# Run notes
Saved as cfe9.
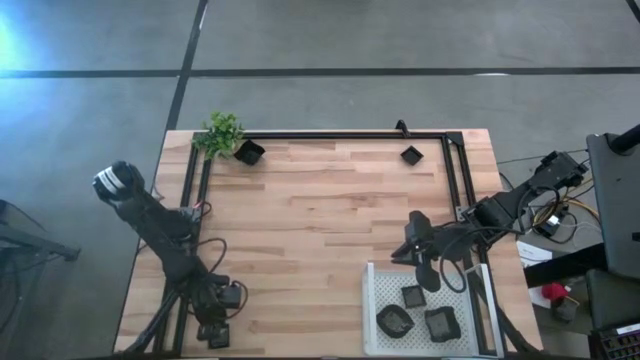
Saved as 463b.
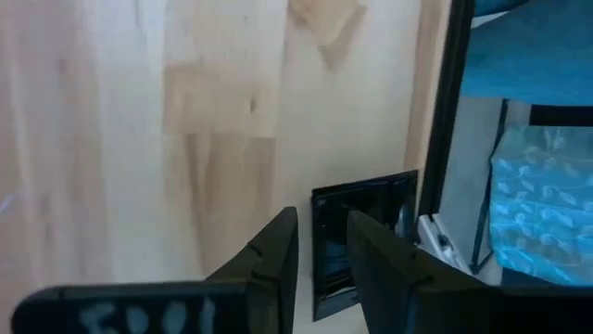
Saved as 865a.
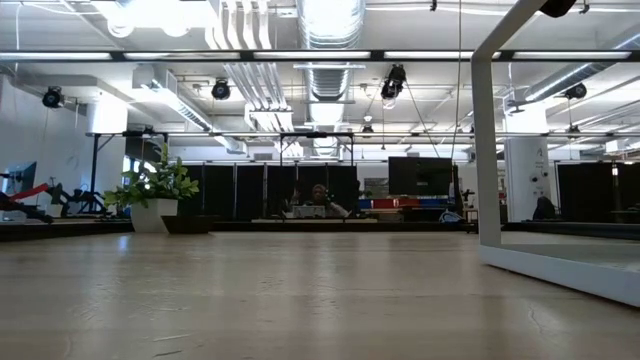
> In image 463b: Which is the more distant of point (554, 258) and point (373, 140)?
Point (554, 258).
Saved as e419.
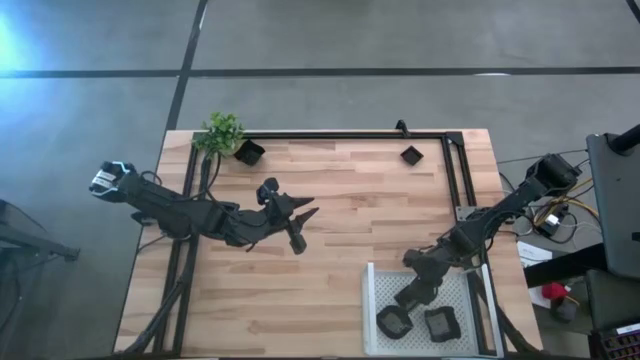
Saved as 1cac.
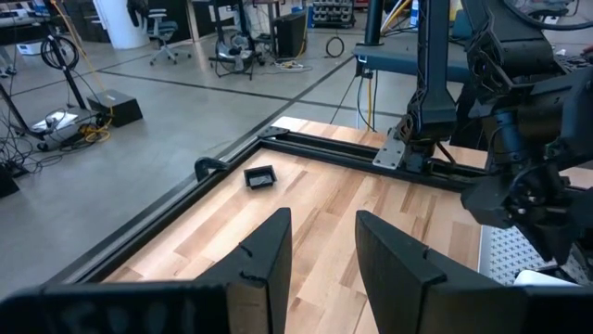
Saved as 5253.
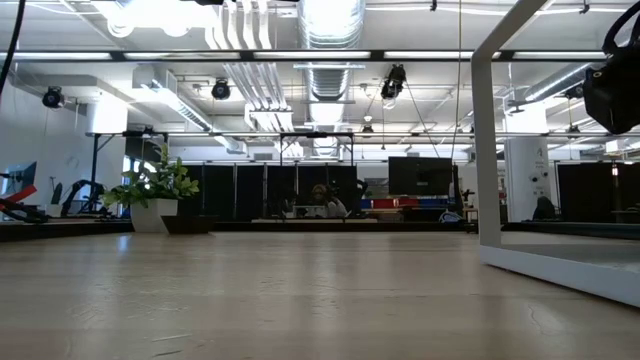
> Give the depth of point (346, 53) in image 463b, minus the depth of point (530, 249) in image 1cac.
-31.3 centimeters.
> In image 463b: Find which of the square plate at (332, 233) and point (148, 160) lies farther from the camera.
The square plate at (332, 233).
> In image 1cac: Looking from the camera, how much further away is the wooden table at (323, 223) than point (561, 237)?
18.0 centimeters.
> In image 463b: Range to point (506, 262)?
173.7 centimeters.
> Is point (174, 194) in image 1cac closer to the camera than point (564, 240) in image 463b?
No.
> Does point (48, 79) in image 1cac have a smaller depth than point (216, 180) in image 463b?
No.
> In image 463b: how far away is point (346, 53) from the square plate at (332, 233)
8.2 centimeters.
